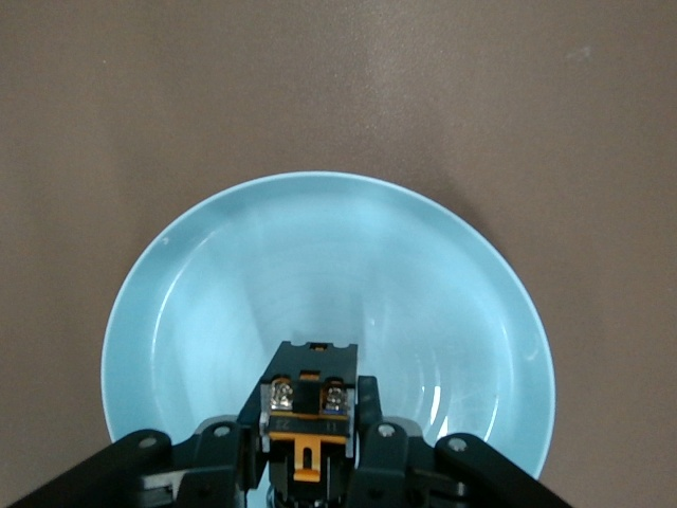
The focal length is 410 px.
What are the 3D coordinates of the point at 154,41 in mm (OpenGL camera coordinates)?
(-79, 92, -172)

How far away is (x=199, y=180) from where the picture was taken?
0.587 feet

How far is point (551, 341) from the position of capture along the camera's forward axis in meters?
0.178

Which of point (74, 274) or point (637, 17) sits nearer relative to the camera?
point (637, 17)

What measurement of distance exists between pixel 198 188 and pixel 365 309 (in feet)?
0.296

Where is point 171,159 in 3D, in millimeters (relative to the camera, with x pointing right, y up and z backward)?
(-74, 43, -178)

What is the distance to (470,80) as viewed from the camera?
0.165 m

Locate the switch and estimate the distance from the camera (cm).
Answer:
(309, 406), 12.3 cm

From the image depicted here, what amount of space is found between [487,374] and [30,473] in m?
0.231

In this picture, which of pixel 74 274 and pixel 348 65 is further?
pixel 74 274

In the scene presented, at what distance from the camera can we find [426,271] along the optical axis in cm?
17.2

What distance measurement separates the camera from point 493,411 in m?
0.176

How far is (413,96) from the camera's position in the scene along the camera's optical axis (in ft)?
0.549

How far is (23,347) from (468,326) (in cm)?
21.0

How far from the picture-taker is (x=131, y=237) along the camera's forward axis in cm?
18.5

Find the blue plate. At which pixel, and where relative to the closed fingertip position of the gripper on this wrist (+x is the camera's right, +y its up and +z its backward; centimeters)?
[318, 255], offset (0.1, 6.3, -1.0)

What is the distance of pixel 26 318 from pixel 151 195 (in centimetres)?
8.8

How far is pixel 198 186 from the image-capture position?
0.179 meters
